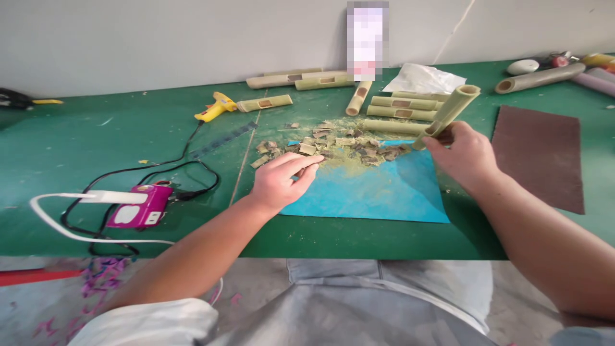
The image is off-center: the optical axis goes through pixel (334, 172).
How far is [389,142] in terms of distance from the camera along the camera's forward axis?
0.330 metres

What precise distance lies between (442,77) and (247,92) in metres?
0.536

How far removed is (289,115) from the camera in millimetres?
400

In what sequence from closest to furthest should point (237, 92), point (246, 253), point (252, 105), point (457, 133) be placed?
point (457, 133), point (246, 253), point (252, 105), point (237, 92)

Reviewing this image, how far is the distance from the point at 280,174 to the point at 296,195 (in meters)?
0.050

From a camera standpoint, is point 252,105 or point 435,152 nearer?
point 435,152

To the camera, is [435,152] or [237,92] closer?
[435,152]

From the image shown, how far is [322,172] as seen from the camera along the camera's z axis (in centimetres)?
31.0

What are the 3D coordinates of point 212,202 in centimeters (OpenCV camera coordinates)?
(-24.1, 7.9, 30.8)

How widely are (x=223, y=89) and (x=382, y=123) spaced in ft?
1.705

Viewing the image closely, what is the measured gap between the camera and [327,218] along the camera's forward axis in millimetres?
267

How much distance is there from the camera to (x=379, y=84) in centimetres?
42.7

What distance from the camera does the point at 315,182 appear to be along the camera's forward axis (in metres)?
0.304

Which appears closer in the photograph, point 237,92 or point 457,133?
point 457,133

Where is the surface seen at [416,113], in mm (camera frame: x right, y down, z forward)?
(176, -167, 334)

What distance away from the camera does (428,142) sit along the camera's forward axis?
10.43 inches

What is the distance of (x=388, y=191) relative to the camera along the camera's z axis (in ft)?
0.921

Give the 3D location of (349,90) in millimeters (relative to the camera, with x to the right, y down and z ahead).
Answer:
(40, -298, 430)

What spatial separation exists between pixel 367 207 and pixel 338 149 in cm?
16.4

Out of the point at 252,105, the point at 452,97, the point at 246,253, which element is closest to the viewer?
the point at 452,97

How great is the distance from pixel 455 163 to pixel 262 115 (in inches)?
17.44

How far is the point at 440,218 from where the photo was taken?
0.249 m

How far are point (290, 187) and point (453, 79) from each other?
52.3cm
